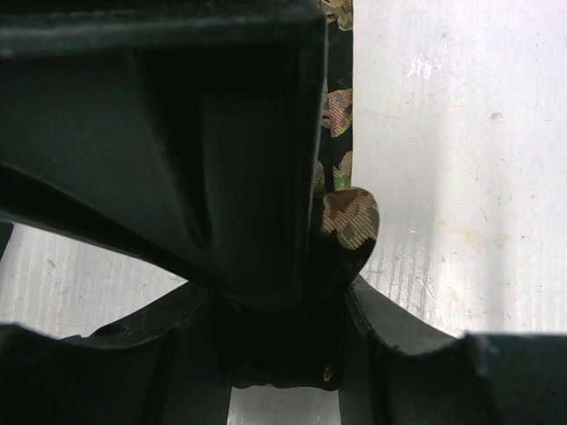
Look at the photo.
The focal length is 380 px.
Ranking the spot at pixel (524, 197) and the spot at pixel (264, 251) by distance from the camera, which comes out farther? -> spot at pixel (524, 197)
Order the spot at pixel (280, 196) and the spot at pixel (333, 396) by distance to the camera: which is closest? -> spot at pixel (280, 196)
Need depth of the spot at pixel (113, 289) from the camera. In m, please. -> 0.155
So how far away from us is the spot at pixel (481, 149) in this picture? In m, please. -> 0.159
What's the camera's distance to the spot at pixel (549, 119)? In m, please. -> 0.160
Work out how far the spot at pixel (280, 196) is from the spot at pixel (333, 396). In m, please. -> 0.111
